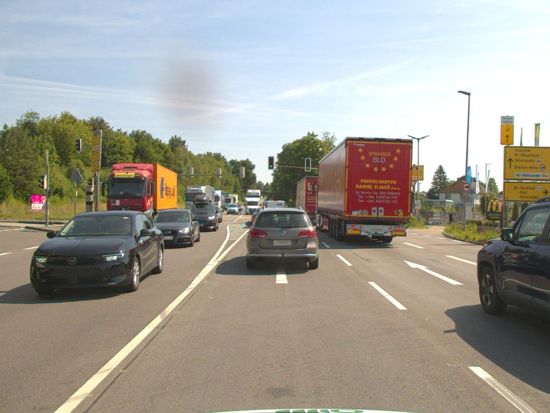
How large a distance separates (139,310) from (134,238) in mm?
2831

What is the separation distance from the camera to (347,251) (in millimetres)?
18673

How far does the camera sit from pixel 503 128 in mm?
25241

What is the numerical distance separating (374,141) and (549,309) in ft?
48.6

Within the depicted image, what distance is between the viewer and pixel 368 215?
68.6 ft

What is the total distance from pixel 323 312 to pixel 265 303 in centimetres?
115

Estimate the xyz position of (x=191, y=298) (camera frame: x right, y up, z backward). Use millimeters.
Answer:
(-1398, -1467, -9342)

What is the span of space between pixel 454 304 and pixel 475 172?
71.3m

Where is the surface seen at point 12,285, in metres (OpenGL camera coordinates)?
(-5.47, -1.58, -11.77)

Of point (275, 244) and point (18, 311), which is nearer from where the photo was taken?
point (18, 311)

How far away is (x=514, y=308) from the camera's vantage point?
24.7 feet

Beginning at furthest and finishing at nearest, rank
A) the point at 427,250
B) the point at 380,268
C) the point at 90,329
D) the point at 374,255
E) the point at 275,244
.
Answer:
the point at 427,250 > the point at 374,255 > the point at 380,268 > the point at 275,244 > the point at 90,329

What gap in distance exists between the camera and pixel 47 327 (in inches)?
291

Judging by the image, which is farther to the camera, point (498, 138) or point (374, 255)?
point (498, 138)

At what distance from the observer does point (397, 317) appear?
7.76m

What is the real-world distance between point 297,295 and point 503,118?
19.3 metres

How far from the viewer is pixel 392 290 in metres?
10.1

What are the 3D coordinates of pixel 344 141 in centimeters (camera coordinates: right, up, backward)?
(272, 241, -2162)

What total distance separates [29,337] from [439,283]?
7.65 m

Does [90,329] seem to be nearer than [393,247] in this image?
Yes

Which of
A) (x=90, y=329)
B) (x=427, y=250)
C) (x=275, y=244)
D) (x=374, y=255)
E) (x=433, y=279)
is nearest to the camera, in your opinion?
(x=90, y=329)

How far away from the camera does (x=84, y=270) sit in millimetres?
9986

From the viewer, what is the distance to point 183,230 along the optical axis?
21408 millimetres
